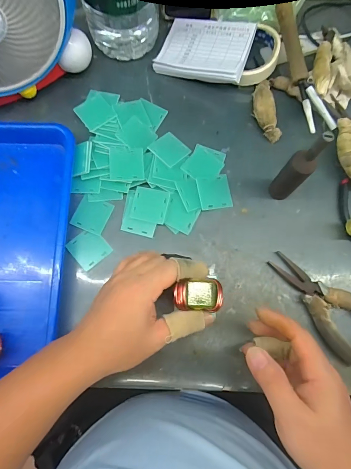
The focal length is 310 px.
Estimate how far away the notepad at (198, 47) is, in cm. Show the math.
Endpoints: (162, 46), (249, 54)
Physical span ≈ 13.0 cm
Span in pixels = √((249 - 162)² + (54 - 46)²) = 87 px
Depth = focal length × physical span / span in pixels = 310 × 13.0 / 87 = 46.3 cm
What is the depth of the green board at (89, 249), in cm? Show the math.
Endpoints: (74, 260), (102, 237)
Physical span ≈ 4.8 cm
Span in pixels = √((102 - 74)² + (260 - 237)²) = 36 px
Depth = focal length × physical span / span in pixels = 310 × 4.8 / 36 = 41.3 cm
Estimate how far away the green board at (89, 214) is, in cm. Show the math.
Endpoints: (102, 201), (88, 232)
Physical span ≈ 4.6 cm
Span in pixels = √((102 - 88)² + (232 - 201)²) = 34 px
Depth = focal length × physical span / span in pixels = 310 × 4.6 / 34 = 41.9 cm
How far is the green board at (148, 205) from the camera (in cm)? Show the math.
Endpoints: (132, 201), (167, 209)
Physical span ≈ 4.8 cm
Span in pixels = √((167 - 132)² + (209 - 201)²) = 36 px
Depth = focal length × physical span / span in pixels = 310 × 4.8 / 36 = 41.3 cm
